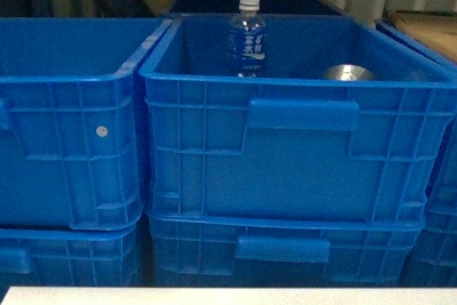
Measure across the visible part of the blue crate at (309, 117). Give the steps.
Real size ≈ 29.3 cm
Opposite edges: (151, 115), (449, 120)
Size in the image = √((449 - 151)² + (120 - 115)²) = 298 px
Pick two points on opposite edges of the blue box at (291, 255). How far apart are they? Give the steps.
Real size ≈ 29.3 cm
Opposite edges: (154, 249), (404, 260)
Size in the image = √((404 - 154)² + (260 - 249)²) = 250 px
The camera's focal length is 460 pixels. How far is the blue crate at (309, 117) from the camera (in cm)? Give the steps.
Depth = focal length × real size / size in the image = 460 × 29.3 / 298 = 45.2 cm
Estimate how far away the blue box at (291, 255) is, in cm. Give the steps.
Depth = focal length × real size / size in the image = 460 × 29.3 / 250 = 53.9 cm
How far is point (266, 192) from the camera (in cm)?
49.8
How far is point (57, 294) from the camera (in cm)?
48.5
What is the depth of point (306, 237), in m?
0.518
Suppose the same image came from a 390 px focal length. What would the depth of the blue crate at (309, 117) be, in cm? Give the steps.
Depth = focal length × real size / size in the image = 390 × 29.3 / 298 = 38.3 cm
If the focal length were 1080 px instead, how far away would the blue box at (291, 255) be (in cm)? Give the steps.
Depth = focal length × real size / size in the image = 1080 × 29.3 / 250 = 126.6 cm
